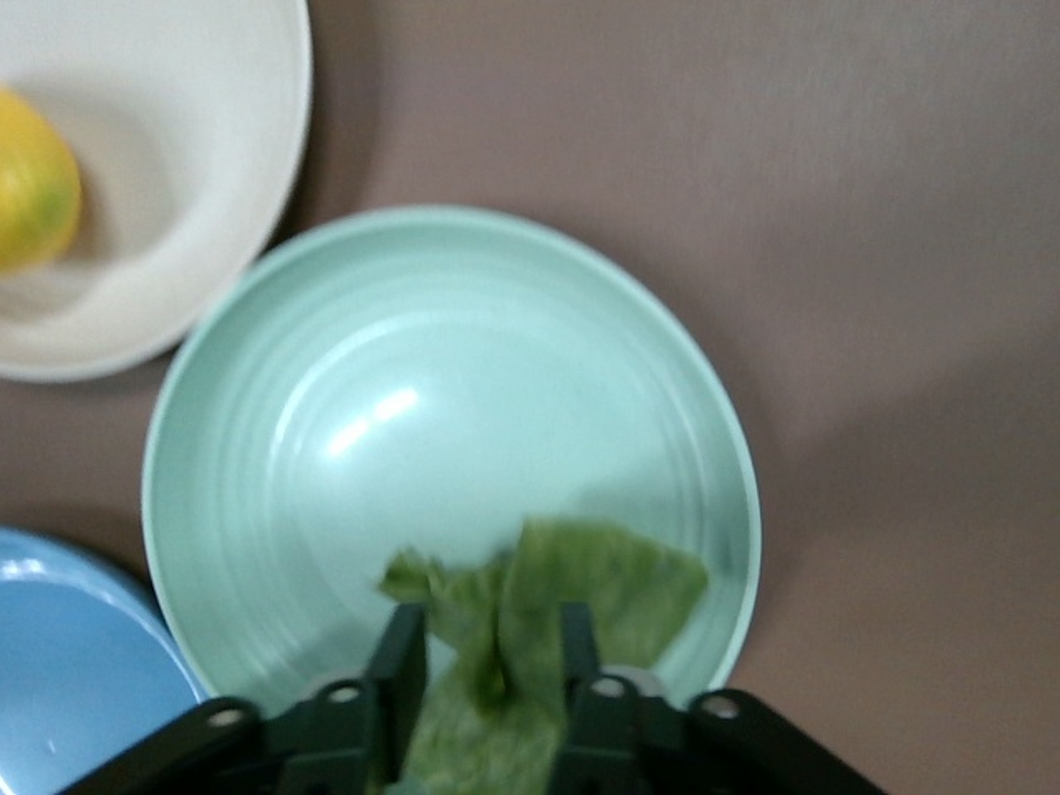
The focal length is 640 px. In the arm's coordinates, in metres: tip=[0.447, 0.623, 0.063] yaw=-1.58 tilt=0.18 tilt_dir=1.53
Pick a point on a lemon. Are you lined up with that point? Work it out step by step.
Lemon: at (38, 166)
Where the gripper would land: (516, 584)
Gap right in the image ≈ -0.131 m
Gap up in the image ≈ 0.125 m
Image right, in the arm's axes = (cos(yaw), sin(yaw)) = (cos(-1.58), sin(-1.58)) = (-0.009, -1.000)
Image up, in the arm's axes = (-sin(yaw), cos(yaw)) = (1.000, -0.009)
Move = gap right × image right + gap up × image up = -0.131 × (-0.009, -1.000) + 0.125 × (1.000, -0.009) = (0.126, 0.130) m
New position = tip + move = (0.447, 0.623) + (0.126, 0.130) = (0.573, 0.753) m
Length of the move = √(0.126² + 0.130²) = 0.181 m
Lined up (within 0.02 m)? 0.181 ≥ 0.02, so no
